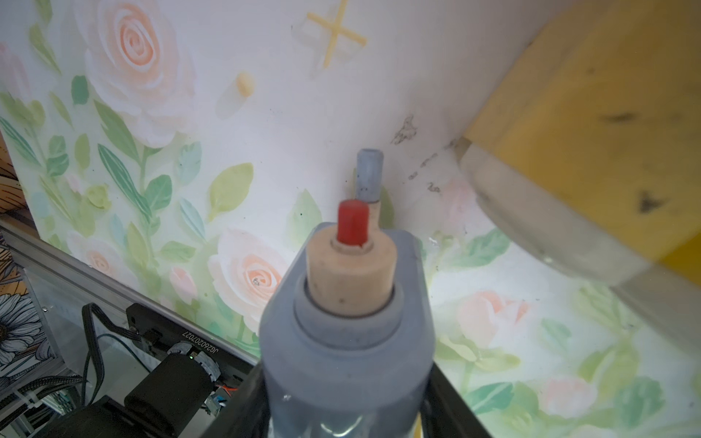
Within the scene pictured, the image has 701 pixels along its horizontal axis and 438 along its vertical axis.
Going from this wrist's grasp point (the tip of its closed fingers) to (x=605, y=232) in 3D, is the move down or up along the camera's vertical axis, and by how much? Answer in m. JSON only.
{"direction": "up", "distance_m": 0.050}

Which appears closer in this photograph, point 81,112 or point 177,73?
point 177,73

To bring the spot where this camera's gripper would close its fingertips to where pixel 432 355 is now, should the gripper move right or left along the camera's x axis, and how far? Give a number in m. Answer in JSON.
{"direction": "right", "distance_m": 0.026}

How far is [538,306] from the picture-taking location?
0.149 meters

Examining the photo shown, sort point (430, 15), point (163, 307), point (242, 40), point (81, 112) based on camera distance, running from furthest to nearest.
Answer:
point (163, 307)
point (81, 112)
point (242, 40)
point (430, 15)

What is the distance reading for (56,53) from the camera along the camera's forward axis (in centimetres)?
17.7

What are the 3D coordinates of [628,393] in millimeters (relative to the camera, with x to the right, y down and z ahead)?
(182, 98, 156)

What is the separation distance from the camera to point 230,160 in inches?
6.72

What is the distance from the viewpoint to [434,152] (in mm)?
132

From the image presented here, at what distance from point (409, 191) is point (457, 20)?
0.075m

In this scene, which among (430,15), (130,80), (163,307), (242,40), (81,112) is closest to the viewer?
(430,15)

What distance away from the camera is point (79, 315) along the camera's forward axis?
331mm

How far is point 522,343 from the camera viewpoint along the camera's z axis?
16.3 centimetres

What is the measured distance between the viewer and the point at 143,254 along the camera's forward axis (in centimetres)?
24.3

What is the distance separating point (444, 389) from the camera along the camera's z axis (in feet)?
0.247

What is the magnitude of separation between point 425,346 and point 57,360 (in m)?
0.635

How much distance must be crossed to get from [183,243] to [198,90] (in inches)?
4.90

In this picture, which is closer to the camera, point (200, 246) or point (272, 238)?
point (272, 238)

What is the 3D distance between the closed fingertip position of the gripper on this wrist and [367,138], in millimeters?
108

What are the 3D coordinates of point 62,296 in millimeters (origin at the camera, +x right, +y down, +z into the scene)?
(-373, 84, 324)

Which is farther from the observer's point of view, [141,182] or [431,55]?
[141,182]

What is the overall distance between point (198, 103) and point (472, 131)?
167mm

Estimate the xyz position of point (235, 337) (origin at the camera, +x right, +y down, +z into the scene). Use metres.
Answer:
(-0.112, 0.106, 0.254)

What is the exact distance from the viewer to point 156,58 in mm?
157

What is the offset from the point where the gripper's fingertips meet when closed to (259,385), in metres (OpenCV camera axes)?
(-0.028, -0.004, -0.017)

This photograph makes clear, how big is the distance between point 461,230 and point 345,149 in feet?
0.267

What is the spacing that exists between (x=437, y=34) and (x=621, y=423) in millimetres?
258
